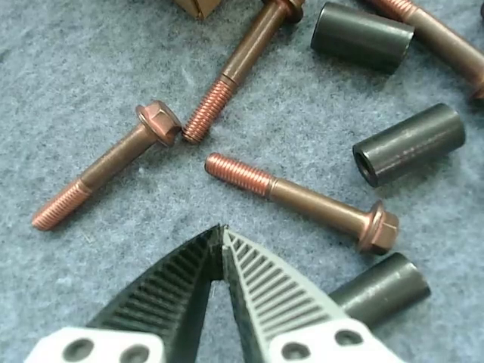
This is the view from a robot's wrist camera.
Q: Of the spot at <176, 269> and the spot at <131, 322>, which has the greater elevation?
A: the spot at <131, 322>
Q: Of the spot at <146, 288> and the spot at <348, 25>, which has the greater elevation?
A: the spot at <146, 288>
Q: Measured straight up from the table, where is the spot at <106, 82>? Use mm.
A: 0 mm
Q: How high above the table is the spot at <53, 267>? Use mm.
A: 0 mm
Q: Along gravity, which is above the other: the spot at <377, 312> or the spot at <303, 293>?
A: the spot at <303, 293>
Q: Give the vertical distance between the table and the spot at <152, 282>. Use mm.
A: 46 mm
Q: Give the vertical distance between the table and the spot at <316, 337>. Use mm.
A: 62 mm
